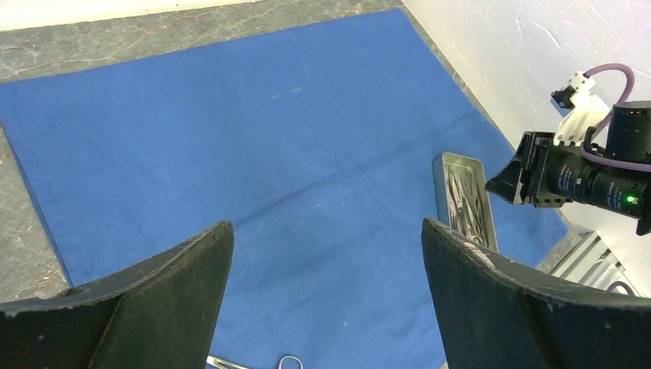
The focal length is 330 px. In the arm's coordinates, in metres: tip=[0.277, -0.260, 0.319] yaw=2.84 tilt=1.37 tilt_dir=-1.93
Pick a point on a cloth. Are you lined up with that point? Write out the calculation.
Cloth: pixel (279, 132)
Going straight down, the gripper lands at: (251, 309)
Offset right in the image: about 0.014 m
Offset up in the image: about 0.258 m
Image right, in the arm's axes = (cos(yaw), sin(yaw)) = (cos(2.84), sin(2.84)) = (-0.955, 0.297)
Image up, in the arm's axes = (-sin(yaw), cos(yaw)) = (-0.297, -0.955)
Move = offset right * image right + offset up * image up = 0.014 * (-0.955, 0.297) + 0.258 * (-0.297, -0.955) = (-0.090, -0.242) m
New position = tip + move = (0.277, -0.260) + (-0.090, -0.242) = (0.187, -0.502) m
Length of the move = sqrt((-0.090)^2 + (-0.242)^2) = 0.258 m
Lined up (within 0.02 m)? 0.258 >= 0.02, so no
